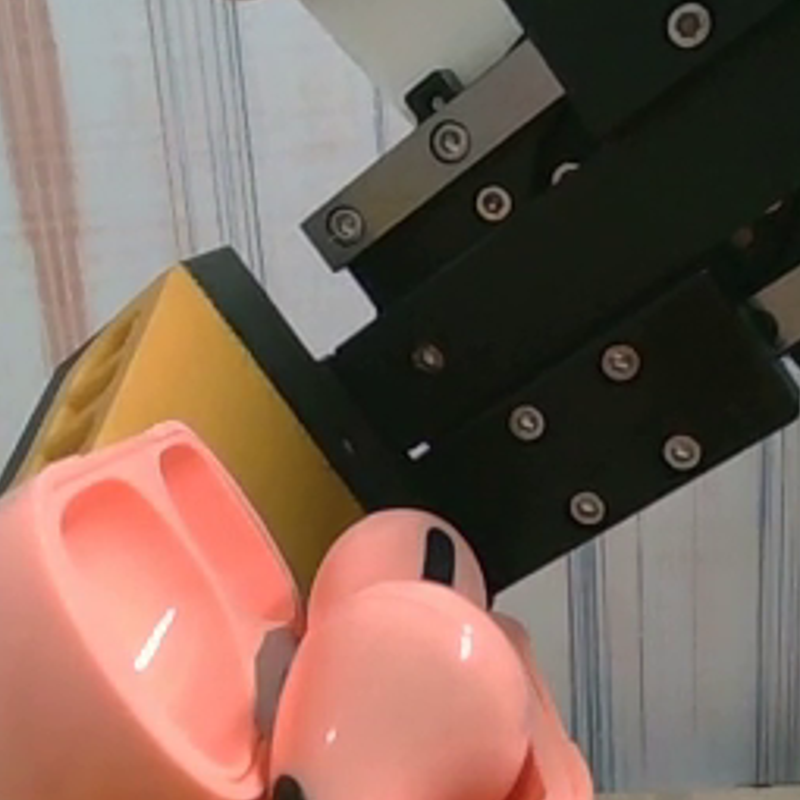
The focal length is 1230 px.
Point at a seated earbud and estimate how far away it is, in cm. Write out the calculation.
Position in the image: (396, 751)
Edges: (277, 721), (528, 721)
Span in pixels = 528 - 277 = 251 px
Actual span ≈ 1.4 cm
Depth = focal length · actual span / span in pixels = 1230 · 1.4 / 251 = 6.9 cm
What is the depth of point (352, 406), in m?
0.175
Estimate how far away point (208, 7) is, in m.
0.667
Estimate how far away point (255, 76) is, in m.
0.677
